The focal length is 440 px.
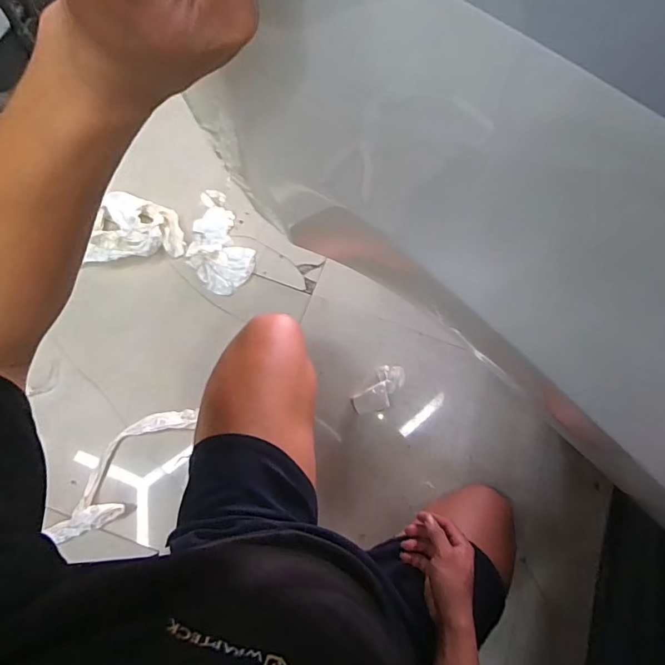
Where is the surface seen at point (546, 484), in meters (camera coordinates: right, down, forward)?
(0.431, 0.306, 0.888)

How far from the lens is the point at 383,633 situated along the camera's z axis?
476mm

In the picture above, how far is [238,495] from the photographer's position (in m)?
0.59

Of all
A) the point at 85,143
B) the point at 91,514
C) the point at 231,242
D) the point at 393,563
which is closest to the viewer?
the point at 85,143

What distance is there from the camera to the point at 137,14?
0.14 meters

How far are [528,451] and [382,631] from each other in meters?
0.56

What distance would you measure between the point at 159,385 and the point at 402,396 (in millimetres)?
528

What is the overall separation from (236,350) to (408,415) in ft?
1.39

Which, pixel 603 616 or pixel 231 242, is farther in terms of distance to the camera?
pixel 231 242

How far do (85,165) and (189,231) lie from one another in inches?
34.45

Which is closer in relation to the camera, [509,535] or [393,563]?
[393,563]

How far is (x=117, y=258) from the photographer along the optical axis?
962 millimetres

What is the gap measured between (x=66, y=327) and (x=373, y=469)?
0.71 meters

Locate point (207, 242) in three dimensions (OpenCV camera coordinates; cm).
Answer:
(-29.6, -21.3, 104.3)

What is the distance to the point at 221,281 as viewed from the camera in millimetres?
1012

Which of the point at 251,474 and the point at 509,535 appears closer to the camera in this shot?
the point at 251,474

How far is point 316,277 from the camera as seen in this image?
1.04 m

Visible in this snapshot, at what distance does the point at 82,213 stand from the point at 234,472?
0.43 metres

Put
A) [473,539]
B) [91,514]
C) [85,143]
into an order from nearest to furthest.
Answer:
[85,143]
[473,539]
[91,514]

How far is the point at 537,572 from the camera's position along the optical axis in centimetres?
85.8

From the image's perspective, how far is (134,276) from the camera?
1.00 m

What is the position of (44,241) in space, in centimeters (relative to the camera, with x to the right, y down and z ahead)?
(-16.5, -5.2, 25.2)

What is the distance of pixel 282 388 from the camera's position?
0.66 metres
